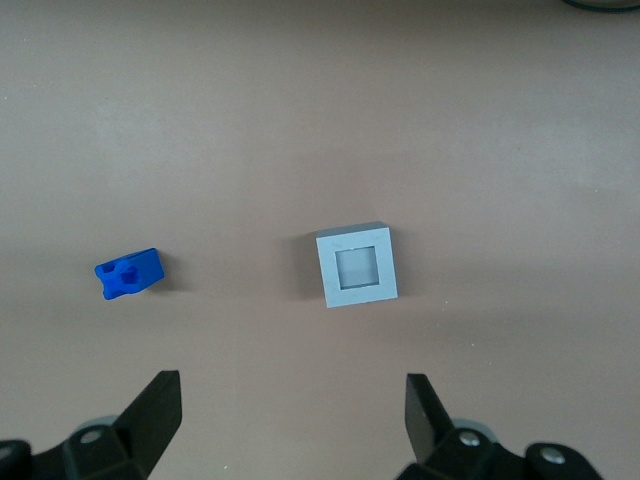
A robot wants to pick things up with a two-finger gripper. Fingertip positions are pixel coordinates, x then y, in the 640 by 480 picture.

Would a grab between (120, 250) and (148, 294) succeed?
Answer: Yes

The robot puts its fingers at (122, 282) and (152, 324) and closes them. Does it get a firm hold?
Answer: No

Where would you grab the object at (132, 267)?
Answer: [[100, 252], [147, 299]]

